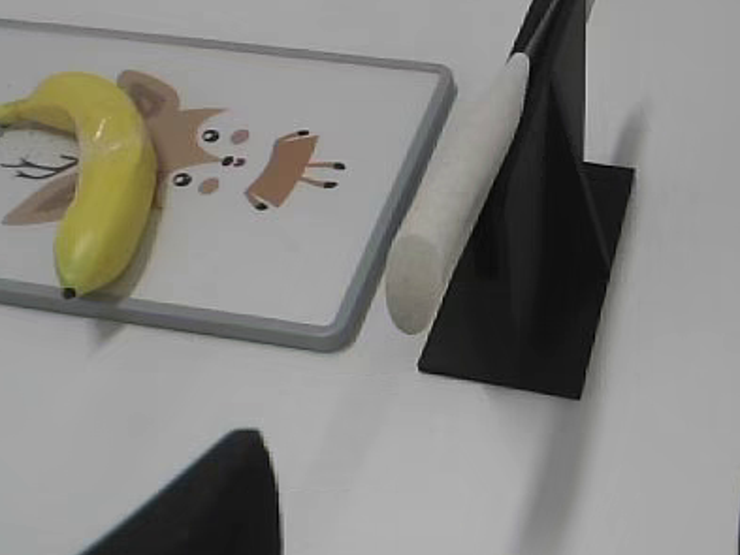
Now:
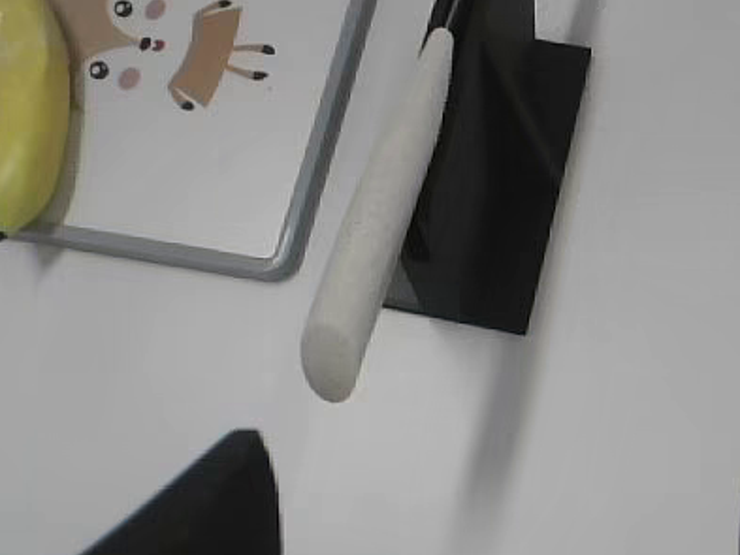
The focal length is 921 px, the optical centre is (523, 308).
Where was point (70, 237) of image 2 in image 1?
[135, 308]
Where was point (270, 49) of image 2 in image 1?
[341, 166]
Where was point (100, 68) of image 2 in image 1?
[184, 178]
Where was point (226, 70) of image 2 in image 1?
[300, 181]
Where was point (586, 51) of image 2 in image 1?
[631, 171]
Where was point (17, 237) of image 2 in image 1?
[82, 309]
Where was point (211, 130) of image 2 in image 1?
[281, 226]
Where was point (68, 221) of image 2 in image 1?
[135, 295]
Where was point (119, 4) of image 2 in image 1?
[207, 133]
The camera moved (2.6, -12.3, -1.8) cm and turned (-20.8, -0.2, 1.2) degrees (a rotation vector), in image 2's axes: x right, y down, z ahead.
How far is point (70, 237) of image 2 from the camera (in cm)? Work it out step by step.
Same point in image 1: (135, 308)
Lens distortion: small
With the camera's turn undone = (135, 308) rotated by (20.8, 0.2, -1.2) degrees = (109, -33)
Parallax in y = -33 − 237 = -270 px
Pixels from centre = -33 − 308 = -341 px
Depth = (focal length × move down − pixels from centre × move ahead) / parallax = (921 × (-12.3) − (-341) × (-1.8)) / (-270) = (-11328.3 − 613.8) / (-270) = -11942.1 / (-270) = 44.2 cm
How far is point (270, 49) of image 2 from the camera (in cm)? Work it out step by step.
Same point in image 1: (341, 166)
Lens distortion: small
With the camera's turn undone = (341, 166) rotated by (20.8, 0.2, -1.2) degrees = (313, -209)
Parallax in y = -209 − 49 = -258 px
Pixels from centre = -209 − 308 = -517 px
Depth = (focal length × move down − pixels from centre × move ahead) / parallax = (921 × (-12.3) − (-517) × (-1.8)) / (-258) = (-11328.3 − 930.6) / (-258) = -12258.9 / (-258) = 47.5 cm
